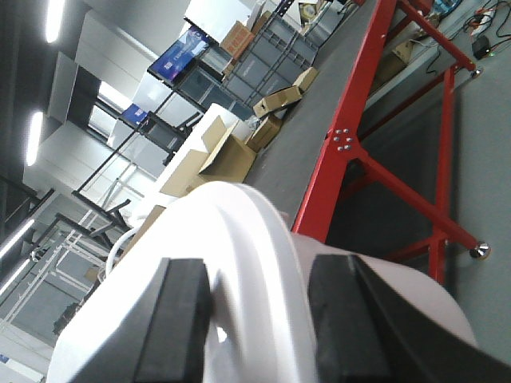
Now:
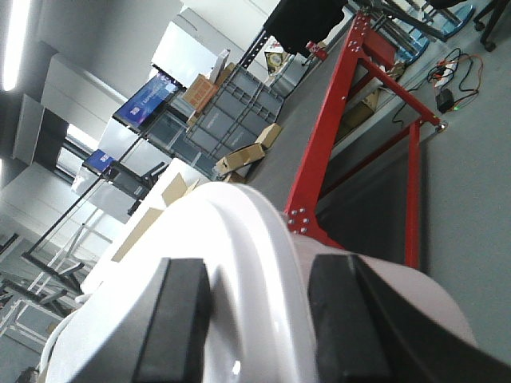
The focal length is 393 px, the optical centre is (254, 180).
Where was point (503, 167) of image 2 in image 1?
out of view
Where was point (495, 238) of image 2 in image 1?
out of view
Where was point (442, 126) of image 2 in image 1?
[477, 71]
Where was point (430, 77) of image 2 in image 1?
[467, 26]
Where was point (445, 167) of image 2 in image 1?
[478, 109]
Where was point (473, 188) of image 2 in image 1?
[505, 125]
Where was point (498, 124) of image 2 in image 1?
out of view
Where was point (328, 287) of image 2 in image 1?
on the gripper
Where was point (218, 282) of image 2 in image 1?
moved
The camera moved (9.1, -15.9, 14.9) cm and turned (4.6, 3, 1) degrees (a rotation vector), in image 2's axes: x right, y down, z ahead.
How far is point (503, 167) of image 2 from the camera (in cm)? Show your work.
Match in image 1: out of view, so can't triangulate
Depth by eye ≈ 165.7 cm
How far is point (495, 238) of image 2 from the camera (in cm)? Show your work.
Match in image 1: out of view, so can't triangulate
Depth by eye ≈ 143.6 cm
